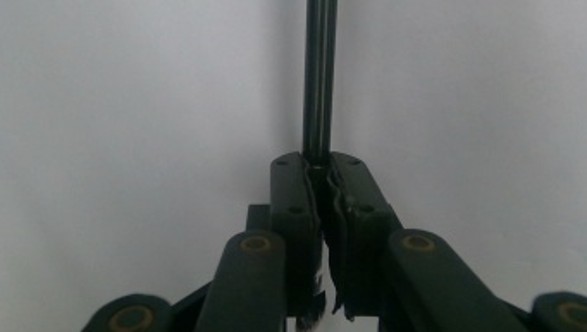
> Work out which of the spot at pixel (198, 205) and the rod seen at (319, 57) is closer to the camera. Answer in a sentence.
The nearer to the camera, of the spot at pixel (198, 205) and the rod seen at (319, 57), is the rod seen at (319, 57).
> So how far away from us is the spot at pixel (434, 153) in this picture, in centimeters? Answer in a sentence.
The range from the camera to the spot at pixel (434, 153) is 12.2 centimeters.
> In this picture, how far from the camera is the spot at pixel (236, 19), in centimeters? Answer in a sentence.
From the viewpoint of this photo, the spot at pixel (236, 19) is 11.0 centimeters away.
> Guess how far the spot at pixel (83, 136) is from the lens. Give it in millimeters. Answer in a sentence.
The spot at pixel (83, 136) has a depth from the camera of 116 millimeters.
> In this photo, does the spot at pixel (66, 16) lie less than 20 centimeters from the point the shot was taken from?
Yes
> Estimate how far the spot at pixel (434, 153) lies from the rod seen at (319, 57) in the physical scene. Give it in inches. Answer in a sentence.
The straight-line distance between the rod seen at (319, 57) and the spot at pixel (434, 153) is 2.3 inches.
